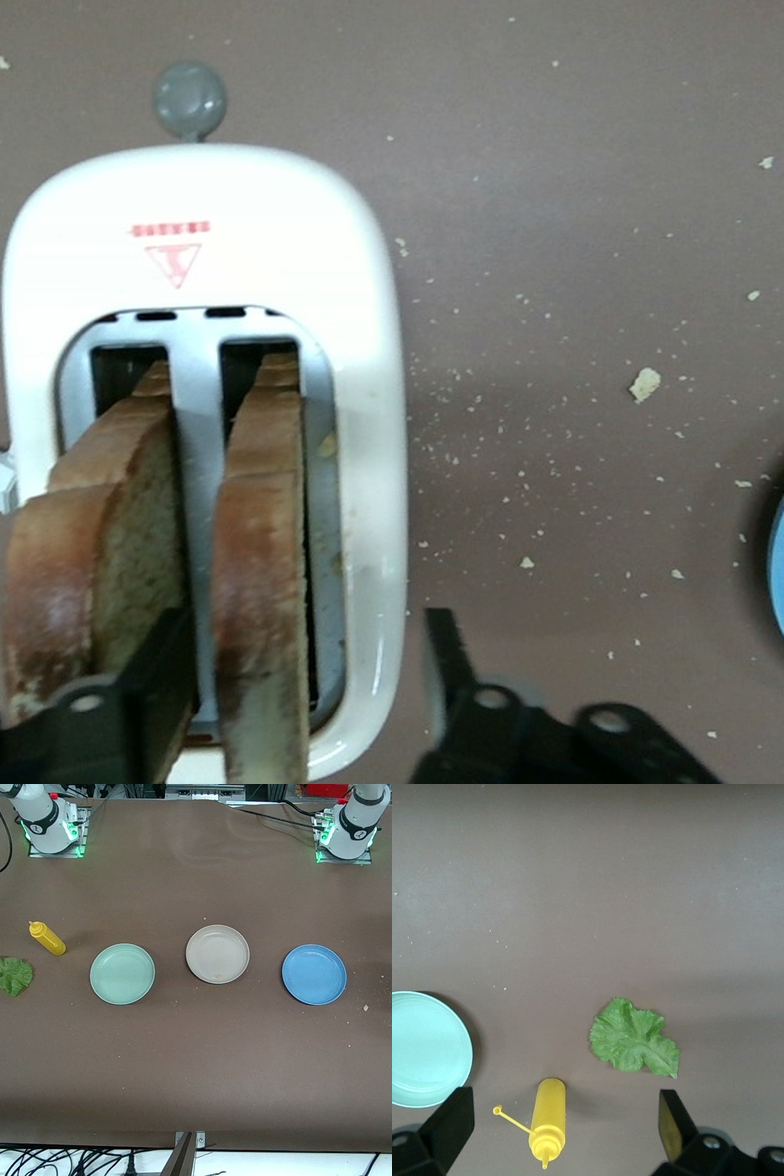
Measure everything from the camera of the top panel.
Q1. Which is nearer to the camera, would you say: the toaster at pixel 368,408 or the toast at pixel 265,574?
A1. The toast

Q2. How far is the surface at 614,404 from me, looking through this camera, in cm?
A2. Approximately 36.6 centimeters

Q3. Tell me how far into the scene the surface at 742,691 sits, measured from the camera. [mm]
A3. Approximately 396 millimeters

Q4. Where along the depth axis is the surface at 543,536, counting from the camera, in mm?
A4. Approximately 376 millimeters

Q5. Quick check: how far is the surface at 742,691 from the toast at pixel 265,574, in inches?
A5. Approximately 15.2 inches

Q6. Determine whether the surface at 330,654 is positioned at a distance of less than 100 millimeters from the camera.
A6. No

